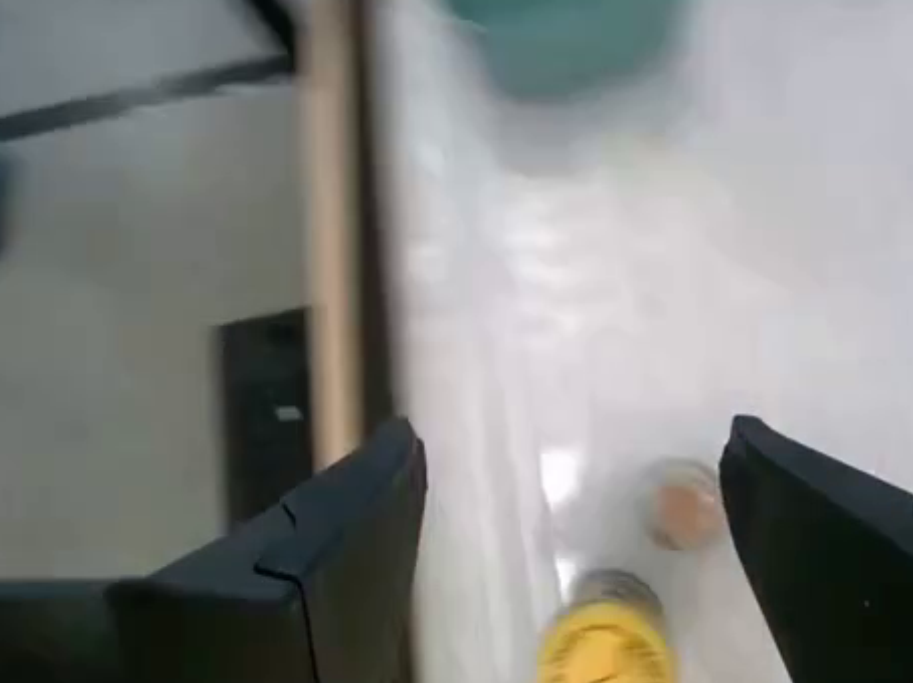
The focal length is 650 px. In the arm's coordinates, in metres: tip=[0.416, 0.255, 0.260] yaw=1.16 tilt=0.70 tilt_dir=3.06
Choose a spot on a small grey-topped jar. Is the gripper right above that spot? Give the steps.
Small grey-topped jar: at (684, 505)
Where the gripper would land: (650, 509)
Gap right in the image ≈ 0.014 m
Gap up in the image ≈ 0.002 m
Image right, in the arm's axes = (cos(yaw), sin(yaw)) = (cos(1.16), sin(1.16)) = (0.399, 0.917)
Image up, in the arm's axes = (-sin(yaw), cos(yaw)) = (-0.917, 0.399)
Move = gap right × image right + gap up × image up = 0.014 × (0.399, 0.917) + 0.002 × (-0.917, 0.399) = (0.004, 0.014) m
Target = tip + move = (0.416, 0.255) + (0.004, 0.014) = (0.420, 0.269) m
Length of the move = √(0.004² + 0.014²) = 0.015 m
Lined up (within 0.02 m)? 0.015 < 0.02, so yes
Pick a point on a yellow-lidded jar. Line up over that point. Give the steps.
Yellow-lidded jar: at (602, 643)
Where the gripper would land: (650, 509)
Gap right in the image ≈ -0.016 m
Gap up in the image ≈ -0.046 m
Image right, in the arm's axes = (cos(yaw), sin(yaw)) = (cos(1.16), sin(1.16)) = (0.399, 0.917)
Image up, in the arm's axes = (-sin(yaw), cos(yaw)) = (-0.917, 0.399)
Move = gap right × image right + gap up × image up = -0.016 × (0.399, 0.917) + (-0.046) × (-0.917, 0.399) = (0.036, -0.033) m
Target = tip + move = (0.416, 0.255) + (0.036, -0.033) = (0.452, 0.222) m
Length of the move = √(0.036² + (-0.033)²) = 0.049 m
Lined up already (within 0.02 m)? 0.049 ≥ 0.02, so no
